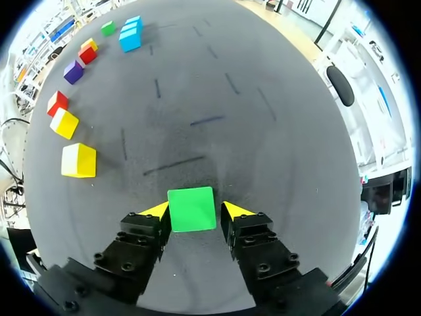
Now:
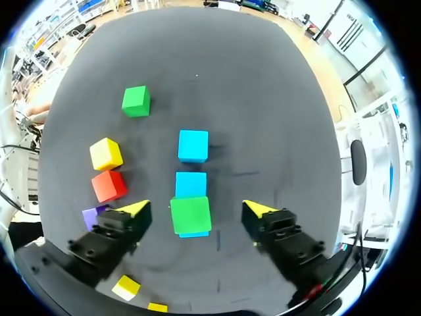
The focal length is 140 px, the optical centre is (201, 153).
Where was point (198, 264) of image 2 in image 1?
[134, 67]
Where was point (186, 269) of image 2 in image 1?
[122, 76]
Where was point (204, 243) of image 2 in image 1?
[139, 53]
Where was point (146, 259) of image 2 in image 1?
[94, 84]
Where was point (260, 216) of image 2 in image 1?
on the gripper
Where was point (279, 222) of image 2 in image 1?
on the gripper
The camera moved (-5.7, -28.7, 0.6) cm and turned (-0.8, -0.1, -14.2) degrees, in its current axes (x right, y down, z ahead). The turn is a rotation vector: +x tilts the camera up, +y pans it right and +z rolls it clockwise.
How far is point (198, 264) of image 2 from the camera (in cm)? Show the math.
In image 1: (134, 67)
Lens distortion: too large to triangulate
Depth: about 14.2 cm
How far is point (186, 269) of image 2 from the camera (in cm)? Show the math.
In image 1: (122, 76)
Lens distortion: too large to triangulate
Depth: about 13.9 cm
